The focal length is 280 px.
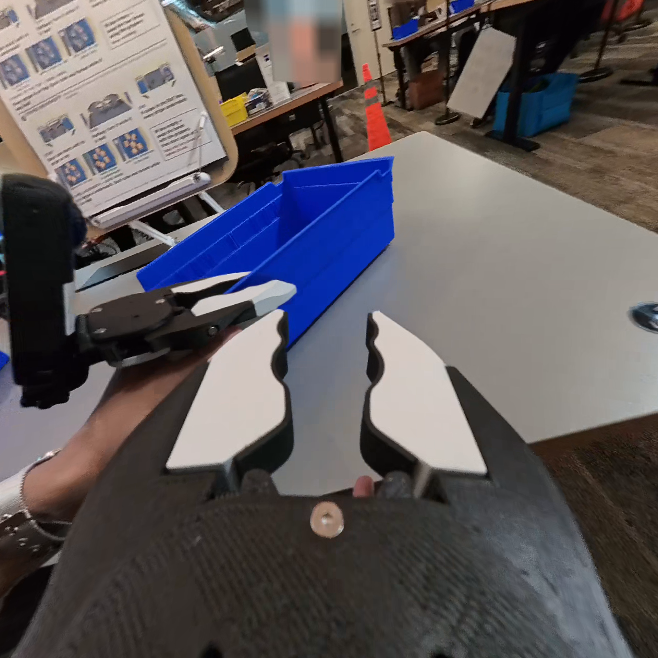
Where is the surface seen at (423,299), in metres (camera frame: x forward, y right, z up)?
(0.305, 0.104, 0.033)

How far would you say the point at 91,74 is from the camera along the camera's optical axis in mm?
412

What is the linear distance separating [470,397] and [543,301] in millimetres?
237

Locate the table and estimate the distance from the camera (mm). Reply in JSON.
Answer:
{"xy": [498, 267], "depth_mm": 301}

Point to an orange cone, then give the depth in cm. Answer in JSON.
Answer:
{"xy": [375, 113], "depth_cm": 255.3}

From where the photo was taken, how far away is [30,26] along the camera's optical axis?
400 mm

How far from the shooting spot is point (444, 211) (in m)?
0.410

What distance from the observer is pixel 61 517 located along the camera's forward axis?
6.19 inches

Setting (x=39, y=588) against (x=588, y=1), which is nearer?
(x=39, y=588)

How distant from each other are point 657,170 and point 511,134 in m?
0.934

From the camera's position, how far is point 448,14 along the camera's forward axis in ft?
9.276

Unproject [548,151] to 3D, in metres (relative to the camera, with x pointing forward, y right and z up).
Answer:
(1.802, 1.435, 1.156)

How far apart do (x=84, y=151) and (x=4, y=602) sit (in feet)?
1.853

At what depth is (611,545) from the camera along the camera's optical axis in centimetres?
61.6

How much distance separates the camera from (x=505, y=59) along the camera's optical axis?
1.877m

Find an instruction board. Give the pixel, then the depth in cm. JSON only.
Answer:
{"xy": [107, 107], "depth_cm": 42.4}

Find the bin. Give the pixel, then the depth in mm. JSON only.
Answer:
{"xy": [320, 242], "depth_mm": 279}

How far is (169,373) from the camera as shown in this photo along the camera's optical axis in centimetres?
18.5

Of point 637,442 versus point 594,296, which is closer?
point 594,296

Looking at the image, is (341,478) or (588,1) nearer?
(341,478)

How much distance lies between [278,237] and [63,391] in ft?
1.195
